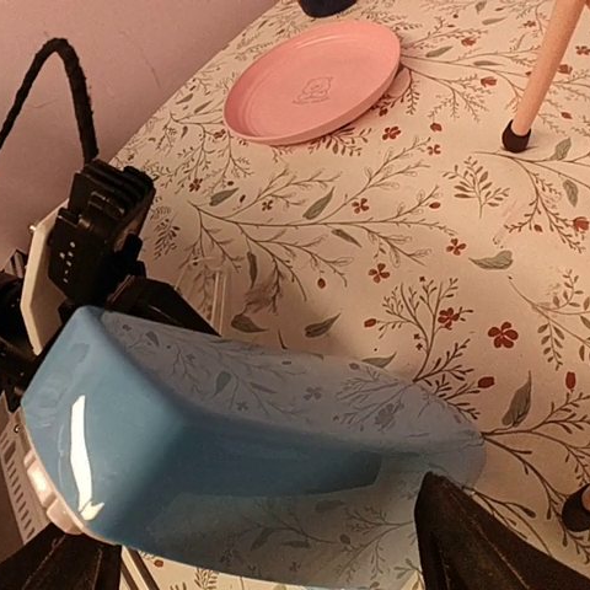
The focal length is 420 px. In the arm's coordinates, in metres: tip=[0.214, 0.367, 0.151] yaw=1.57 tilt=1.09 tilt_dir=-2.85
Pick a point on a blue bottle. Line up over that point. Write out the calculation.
Blue bottle: pixel (239, 430)
Where the gripper would land: (396, 512)
Error right in the picture ≈ 0.017 m, after correcting for the viewing angle (in raw pixels, the point is left of the landing spot)
Error up in the picture ≈ 0.009 m
Picture right, in the arm's axes = (cos(yaw), sin(yaw)) = (cos(1.57), sin(1.57)) = (0.001, 1.000)
Picture up, in the arm's axes = (-sin(yaw), cos(yaw)) = (-1.000, 0.001)
Move = error right × picture right + error up × picture up = 0.017 × (0.001, 1.000) + 0.009 × (-1.000, 0.001) = (-0.009, 0.017) m
New position = tip + move = (0.214, 0.367) + (-0.009, 0.017) = (0.205, 0.384) m
Length of the move = √((-0.009)² + 0.017²) = 0.019 m
Lined up before moving (within 0.02 m)? 0.019 < 0.02, so yes
